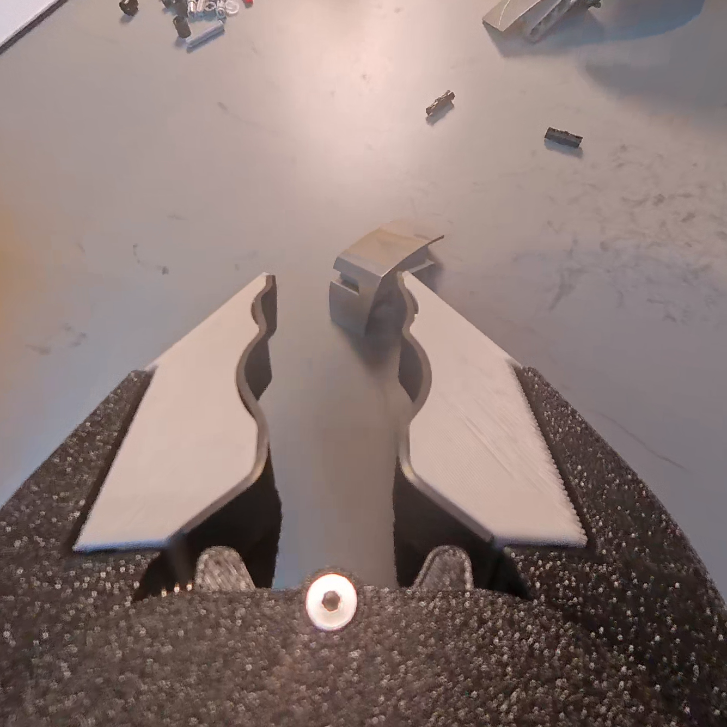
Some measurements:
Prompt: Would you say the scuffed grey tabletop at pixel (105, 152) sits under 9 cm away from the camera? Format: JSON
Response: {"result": false}

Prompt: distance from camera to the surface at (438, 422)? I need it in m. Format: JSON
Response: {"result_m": 0.084}

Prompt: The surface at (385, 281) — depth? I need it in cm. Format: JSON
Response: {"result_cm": 16.6}

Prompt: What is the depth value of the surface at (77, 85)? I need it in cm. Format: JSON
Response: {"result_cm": 22.2}

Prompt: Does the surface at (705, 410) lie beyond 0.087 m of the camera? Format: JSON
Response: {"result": true}

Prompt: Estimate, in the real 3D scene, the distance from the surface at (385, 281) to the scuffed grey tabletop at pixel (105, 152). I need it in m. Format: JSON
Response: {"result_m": 0.164}

